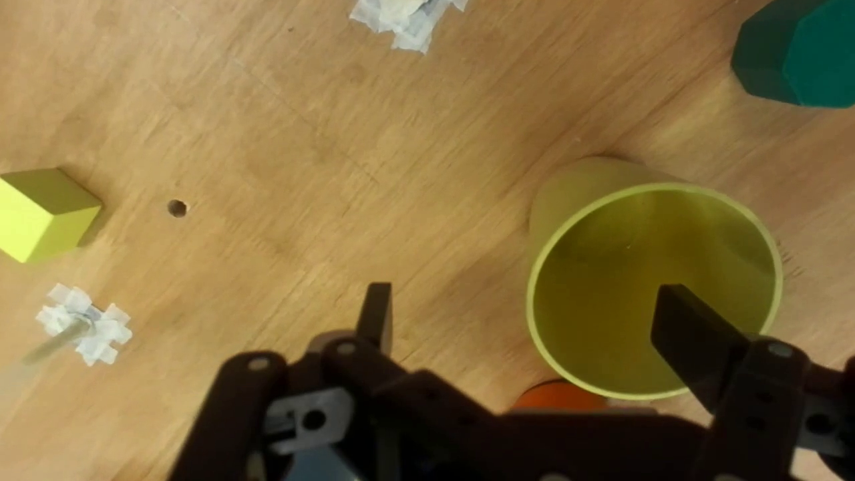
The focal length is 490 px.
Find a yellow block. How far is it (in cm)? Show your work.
Pixel: (47, 220)
Edge pixels: (51, 168), (51, 256)
Size in pixels = 256 - 168 = 88 px
True size: about 4.3 cm
Distance from the camera = focal length * true size / size in pixels = 490 * 4.3 / 88 = 23.9 cm
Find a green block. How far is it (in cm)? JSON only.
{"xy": [819, 56], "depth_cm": 16.5}
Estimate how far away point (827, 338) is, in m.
0.246
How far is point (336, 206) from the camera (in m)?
0.240
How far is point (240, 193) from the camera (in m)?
0.241
